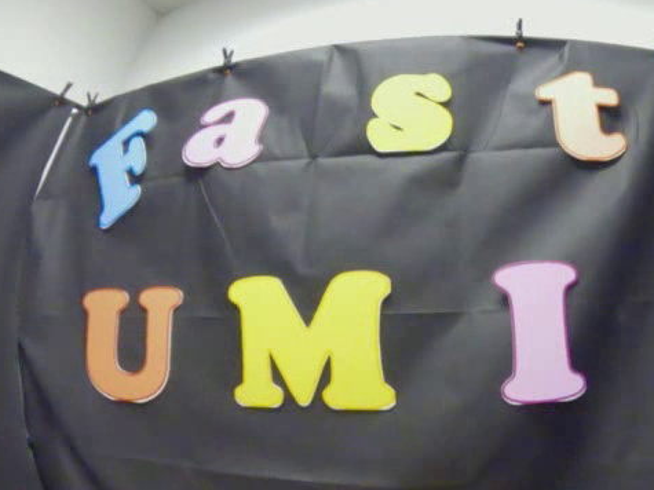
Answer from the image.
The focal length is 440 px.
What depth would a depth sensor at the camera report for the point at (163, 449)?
approx. 927 millimetres
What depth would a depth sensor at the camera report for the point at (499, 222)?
approx. 862 millimetres
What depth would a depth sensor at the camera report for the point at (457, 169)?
approx. 935 millimetres
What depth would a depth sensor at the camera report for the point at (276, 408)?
approx. 897 millimetres
